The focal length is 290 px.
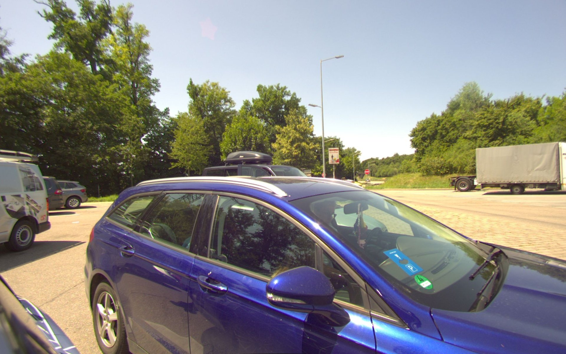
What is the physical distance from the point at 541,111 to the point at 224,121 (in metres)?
43.7

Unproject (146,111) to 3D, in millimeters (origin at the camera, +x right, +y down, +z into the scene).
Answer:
(-16616, -7814, 36909)

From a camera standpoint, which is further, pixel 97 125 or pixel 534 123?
pixel 534 123

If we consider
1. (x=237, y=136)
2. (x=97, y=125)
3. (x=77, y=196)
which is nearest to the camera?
(x=77, y=196)

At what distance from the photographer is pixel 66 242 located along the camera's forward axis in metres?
7.11

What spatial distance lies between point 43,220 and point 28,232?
44 centimetres

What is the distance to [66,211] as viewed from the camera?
1489cm

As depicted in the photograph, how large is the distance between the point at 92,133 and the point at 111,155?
15.2 ft

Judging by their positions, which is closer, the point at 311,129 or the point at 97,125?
the point at 311,129

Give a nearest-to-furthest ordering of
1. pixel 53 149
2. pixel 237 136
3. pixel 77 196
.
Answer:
pixel 77 196 < pixel 53 149 < pixel 237 136

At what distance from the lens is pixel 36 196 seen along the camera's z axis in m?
6.76

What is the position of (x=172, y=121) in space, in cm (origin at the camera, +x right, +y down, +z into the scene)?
(-1733, -858, 4785)

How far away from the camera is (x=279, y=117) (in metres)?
72.7

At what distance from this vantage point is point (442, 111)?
1950 inches

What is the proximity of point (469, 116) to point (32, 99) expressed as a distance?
51942mm

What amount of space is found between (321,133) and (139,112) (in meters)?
22.9

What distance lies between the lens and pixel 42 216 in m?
6.97

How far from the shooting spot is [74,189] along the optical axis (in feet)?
52.7

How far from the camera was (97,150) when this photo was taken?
2513 cm

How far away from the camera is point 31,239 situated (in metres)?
6.59

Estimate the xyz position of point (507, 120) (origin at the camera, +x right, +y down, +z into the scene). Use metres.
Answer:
(28.97, -6.79, 37.27)

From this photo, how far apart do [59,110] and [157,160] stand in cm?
1461

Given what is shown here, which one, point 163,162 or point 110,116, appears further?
point 163,162
